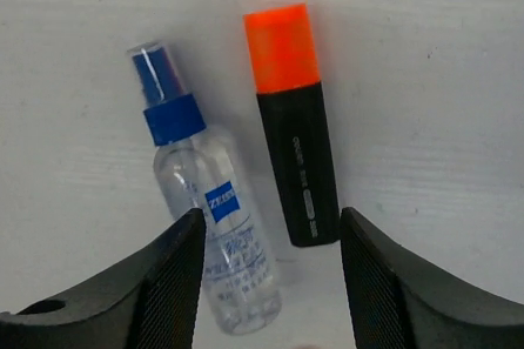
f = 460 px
Query: Any idea how wide the orange-capped highlighter located at (280, 34) is (mm)?
Result: 26
Query: Can you tell how far the bottle located at (195, 163) is from the camera (mm)?
Result: 191
Query: What's the 3D distance the bottle located at (195, 163) to the orange-capped highlighter located at (280, 34) (mm)?
Result: 62
Query: Distance of the orange-capped highlighter located at (280, 34) from the lens (mm)?
Result: 183
Query: What's the span of the orange-capped highlighter located at (280, 34) along its longest direction (mm)?
Result: 103
